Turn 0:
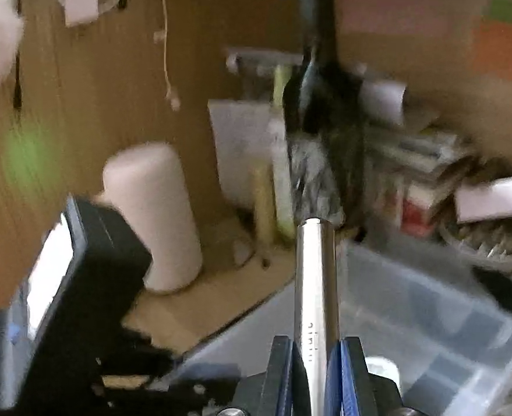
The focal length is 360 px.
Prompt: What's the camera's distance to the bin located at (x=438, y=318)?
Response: 22 cm

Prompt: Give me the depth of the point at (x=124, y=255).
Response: 12 cm

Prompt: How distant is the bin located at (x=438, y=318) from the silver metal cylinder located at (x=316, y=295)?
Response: 16 cm

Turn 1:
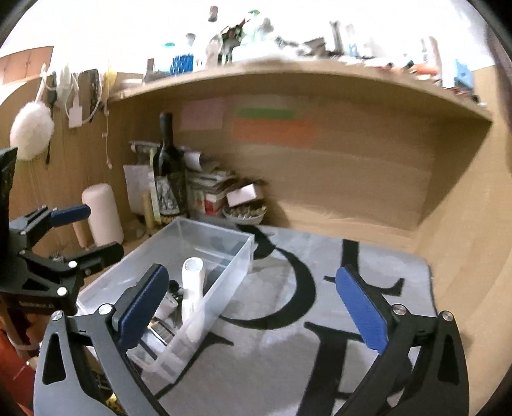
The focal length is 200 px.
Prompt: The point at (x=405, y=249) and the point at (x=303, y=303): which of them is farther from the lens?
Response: the point at (x=405, y=249)

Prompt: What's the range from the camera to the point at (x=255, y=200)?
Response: 50 cm

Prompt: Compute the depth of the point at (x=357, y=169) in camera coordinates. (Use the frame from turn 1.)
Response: 42 cm

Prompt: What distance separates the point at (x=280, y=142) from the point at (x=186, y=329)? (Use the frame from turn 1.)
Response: 43 cm

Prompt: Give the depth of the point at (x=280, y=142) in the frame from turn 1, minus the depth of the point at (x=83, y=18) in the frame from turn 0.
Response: 17 cm

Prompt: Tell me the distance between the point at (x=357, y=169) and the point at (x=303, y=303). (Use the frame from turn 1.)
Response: 32 cm

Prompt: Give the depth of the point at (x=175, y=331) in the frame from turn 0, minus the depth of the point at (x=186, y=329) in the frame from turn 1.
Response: 17 cm

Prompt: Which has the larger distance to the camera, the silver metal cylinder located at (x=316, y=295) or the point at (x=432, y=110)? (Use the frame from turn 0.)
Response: the point at (x=432, y=110)

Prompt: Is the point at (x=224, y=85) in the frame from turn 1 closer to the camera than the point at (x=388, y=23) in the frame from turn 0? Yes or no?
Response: yes

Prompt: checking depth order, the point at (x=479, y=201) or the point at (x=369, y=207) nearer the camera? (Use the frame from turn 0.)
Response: the point at (x=479, y=201)

